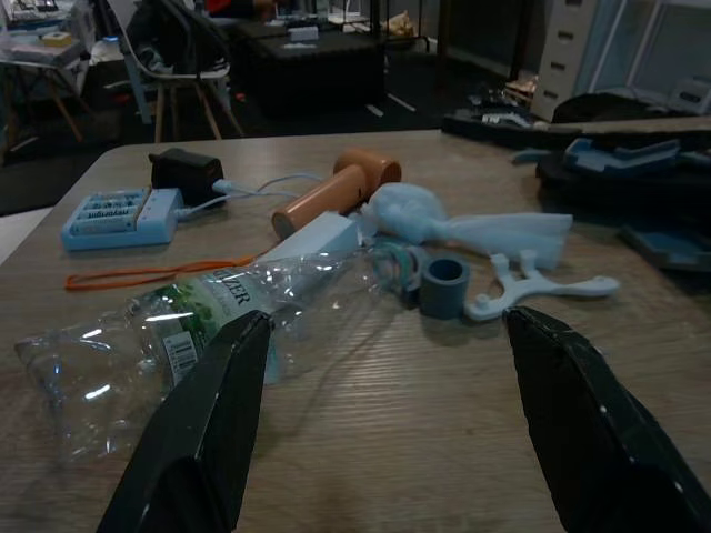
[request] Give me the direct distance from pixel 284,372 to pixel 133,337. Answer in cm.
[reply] approx 8.5 centimeters
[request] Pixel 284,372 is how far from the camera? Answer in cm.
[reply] 25.3 centimeters.
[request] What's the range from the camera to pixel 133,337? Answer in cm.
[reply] 19.6 centimeters or so.
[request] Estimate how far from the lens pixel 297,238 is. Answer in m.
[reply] The camera is 0.322 meters from pixel 297,238.
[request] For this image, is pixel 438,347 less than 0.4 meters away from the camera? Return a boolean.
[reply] true
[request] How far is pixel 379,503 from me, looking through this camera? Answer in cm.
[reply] The depth is 19.6 centimeters.
